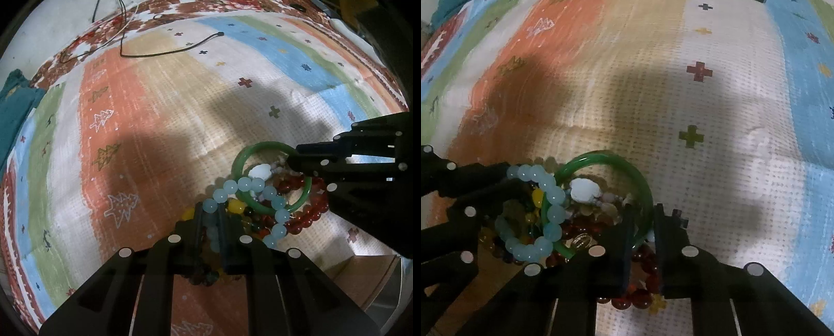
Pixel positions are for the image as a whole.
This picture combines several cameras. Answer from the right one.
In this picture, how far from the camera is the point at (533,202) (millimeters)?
about 138 millimeters
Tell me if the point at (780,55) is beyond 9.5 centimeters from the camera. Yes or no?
yes
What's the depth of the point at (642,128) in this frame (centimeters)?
about 13.9 centimeters
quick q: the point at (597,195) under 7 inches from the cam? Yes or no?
yes
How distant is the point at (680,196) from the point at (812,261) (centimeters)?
about 11.4 centimeters
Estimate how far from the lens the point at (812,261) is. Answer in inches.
about 3.7 inches
